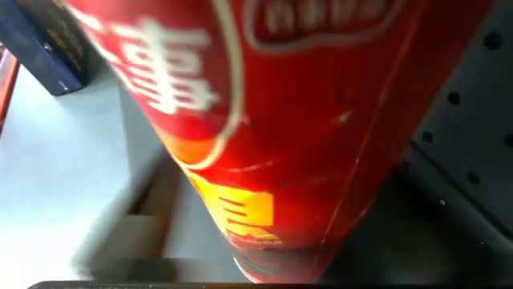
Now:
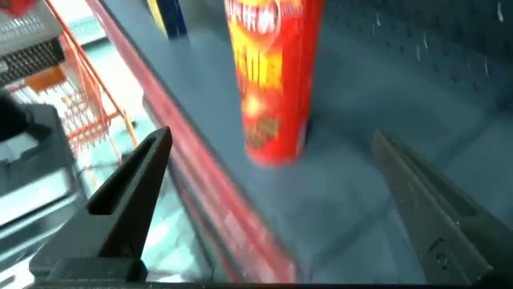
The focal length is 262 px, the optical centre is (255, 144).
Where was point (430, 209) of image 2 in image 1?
on the gripper
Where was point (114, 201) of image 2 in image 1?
on the gripper
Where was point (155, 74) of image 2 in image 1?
out of view
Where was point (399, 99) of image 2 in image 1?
out of view
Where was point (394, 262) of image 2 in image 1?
out of view
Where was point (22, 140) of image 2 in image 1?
out of view
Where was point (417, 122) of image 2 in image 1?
out of view
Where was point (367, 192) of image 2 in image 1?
out of view
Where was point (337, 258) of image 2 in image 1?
out of view
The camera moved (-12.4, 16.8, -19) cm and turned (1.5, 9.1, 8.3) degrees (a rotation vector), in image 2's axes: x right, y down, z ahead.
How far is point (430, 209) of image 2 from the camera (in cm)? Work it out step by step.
Match in image 1: it moves with the camera, so can't triangulate
Depth ≈ 8.2 cm
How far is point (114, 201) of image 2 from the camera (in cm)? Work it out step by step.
Match in image 1: it moves with the camera, so can't triangulate
Depth ≈ 8.4 cm
